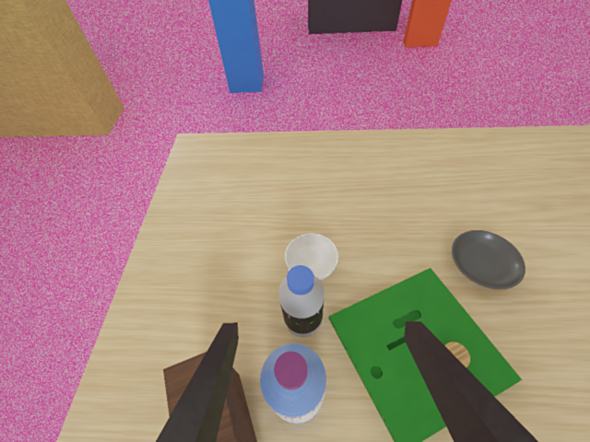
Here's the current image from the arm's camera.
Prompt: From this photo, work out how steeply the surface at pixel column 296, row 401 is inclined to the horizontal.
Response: 53°

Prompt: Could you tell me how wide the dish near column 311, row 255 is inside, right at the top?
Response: 76 mm

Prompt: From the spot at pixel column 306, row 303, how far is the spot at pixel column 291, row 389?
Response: 94 mm

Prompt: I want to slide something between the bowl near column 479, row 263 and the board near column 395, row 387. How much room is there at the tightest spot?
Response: 30 mm

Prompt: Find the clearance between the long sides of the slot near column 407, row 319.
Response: 13 mm

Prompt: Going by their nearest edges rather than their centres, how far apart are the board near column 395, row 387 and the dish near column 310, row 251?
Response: 49 mm

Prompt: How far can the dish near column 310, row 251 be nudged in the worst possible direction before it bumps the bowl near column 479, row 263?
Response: 169 mm

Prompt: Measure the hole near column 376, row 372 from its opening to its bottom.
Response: 5 mm

